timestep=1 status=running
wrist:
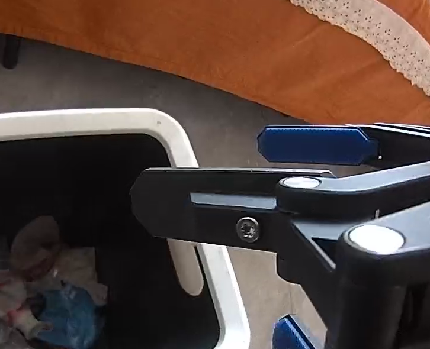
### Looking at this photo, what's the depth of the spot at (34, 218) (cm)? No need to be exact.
35 cm.

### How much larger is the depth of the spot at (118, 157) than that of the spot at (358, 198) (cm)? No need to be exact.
24 cm.

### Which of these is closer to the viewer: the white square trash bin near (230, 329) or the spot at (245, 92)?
The white square trash bin near (230, 329).

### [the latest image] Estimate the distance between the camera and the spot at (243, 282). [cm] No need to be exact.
62 cm.

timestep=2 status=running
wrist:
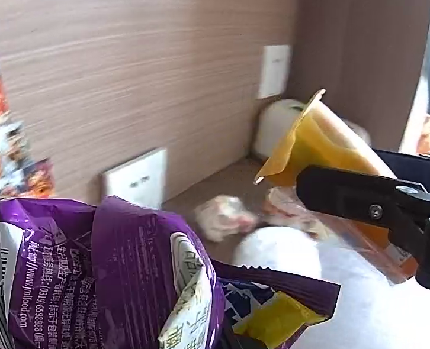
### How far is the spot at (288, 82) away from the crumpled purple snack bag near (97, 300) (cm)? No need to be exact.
62 cm.

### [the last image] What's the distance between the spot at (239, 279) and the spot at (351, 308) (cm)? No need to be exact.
30 cm.

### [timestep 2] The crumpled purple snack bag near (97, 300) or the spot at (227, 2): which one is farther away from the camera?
The spot at (227, 2).

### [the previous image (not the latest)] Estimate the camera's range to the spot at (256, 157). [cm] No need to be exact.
79 cm.

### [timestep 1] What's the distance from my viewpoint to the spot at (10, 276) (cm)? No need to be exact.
35 cm.

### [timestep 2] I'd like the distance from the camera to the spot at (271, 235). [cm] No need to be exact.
36 cm.

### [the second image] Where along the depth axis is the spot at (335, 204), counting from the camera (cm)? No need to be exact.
14 cm.

